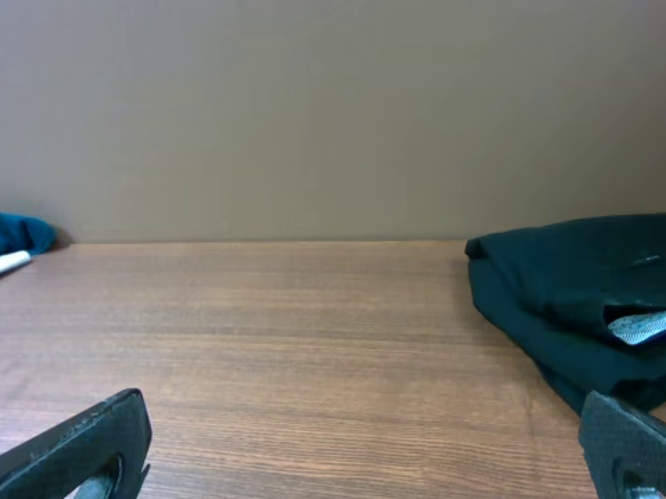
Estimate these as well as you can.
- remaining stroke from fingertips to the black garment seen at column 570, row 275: 0.31 m
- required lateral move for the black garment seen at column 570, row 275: right
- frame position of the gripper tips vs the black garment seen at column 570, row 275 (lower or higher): lower
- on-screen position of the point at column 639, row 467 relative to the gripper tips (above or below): below
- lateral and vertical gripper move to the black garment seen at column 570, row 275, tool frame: right: 0.19 m; down: 0.13 m
